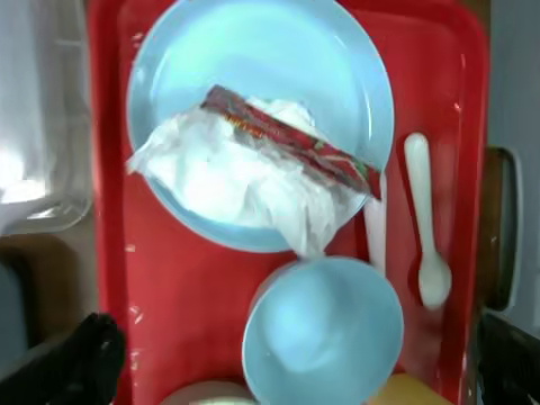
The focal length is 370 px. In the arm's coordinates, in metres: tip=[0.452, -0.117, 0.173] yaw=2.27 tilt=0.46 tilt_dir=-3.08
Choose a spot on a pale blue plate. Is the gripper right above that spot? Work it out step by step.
Pale blue plate: at (263, 51)
Going straight down, the gripper lands at: (228, 229)
Offset right in the image: about 0.027 m
Offset up in the image: about 0.127 m
Image right, in the arm's axes = (cos(yaw), sin(yaw)) = (cos(2.27), sin(2.27)) = (-0.644, 0.765)
Image up, in the arm's axes = (-sin(yaw), cos(yaw)) = (-0.765, -0.644)
Move = offset right * image right + offset up * image up = 0.027 * (-0.644, 0.765) + 0.127 * (-0.765, -0.644) = (-0.115, -0.061) m
Target = tip + move = (0.452, -0.117) + (-0.115, -0.061) = (0.337, -0.178) m
Distance to move = sqrt((-0.115)^2 + (-0.061)^2) = 0.130 m
Lined up (within 0.02 m)? 0.130 >= 0.02, so no
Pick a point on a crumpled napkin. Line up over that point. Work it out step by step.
Crumpled napkin: at (223, 185)
Going straight down, the gripper lands at: (228, 229)
Offset right in the image: about -0.006 m
Offset up in the image: about 0.032 m
Image right, in the arm's axes = (cos(yaw), sin(yaw)) = (cos(2.27), sin(2.27)) = (-0.644, 0.765)
Image up, in the arm's axes = (-sin(yaw), cos(yaw)) = (-0.765, -0.644)
Move = offset right * image right + offset up * image up = -0.006 * (-0.644, 0.765) + 0.032 * (-0.765, -0.644) = (-0.021, -0.025) m
Target = tip + move = (0.452, -0.117) + (-0.021, -0.025) = (0.431, -0.142) m
Distance to move = sqrt((-0.021)^2 + (-0.025)^2) = 0.033 m
Lined up already (within 0.02 m)? 0.033 >= 0.02, so no
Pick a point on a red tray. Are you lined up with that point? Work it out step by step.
Red tray: at (106, 225)
Going straight down, the gripper lands at: (228, 229)
Offset right in the image: about -0.078 m
Offset up in the image: about 0.005 m
Image right, in the arm's axes = (cos(yaw), sin(yaw)) = (cos(2.27), sin(2.27)) = (-0.644, 0.765)
Image up, in the arm's axes = (-sin(yaw), cos(yaw)) = (-0.765, -0.644)
Move = offset right * image right + offset up * image up = -0.078 * (-0.644, 0.765) + 0.005 * (-0.765, -0.644) = (0.046, -0.063) m
Target = tip + move = (0.452, -0.117) + (0.046, -0.063) = (0.498, -0.180) m
Distance to move = sqrt(0.046^2 + (-0.063)^2) = 0.078 m
Lined up (within 0.02 m)? 0.078 >= 0.02, so no
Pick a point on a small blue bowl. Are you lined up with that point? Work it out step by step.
Small blue bowl: at (324, 326)
Going straight down, the gripper lands at: (228, 229)
Offset right in the image: about 0.078 m
Offset up in the image: about -0.085 m
Image right, in the arm's axes = (cos(yaw), sin(yaw)) = (cos(2.27), sin(2.27)) = (-0.644, 0.765)
Image up, in the arm's axes = (-sin(yaw), cos(yaw)) = (-0.765, -0.644)
Move = offset right * image right + offset up * image up = 0.078 * (-0.644, 0.765) + (-0.085) * (-0.765, -0.644) = (0.015, 0.114) m
Target = tip + move = (0.452, -0.117) + (0.015, 0.114) = (0.467, -0.003) m
Distance to move = sqrt(0.015^2 + 0.114^2) = 0.115 m
Lined up (within 0.02 m)? 0.115 >= 0.02, so no
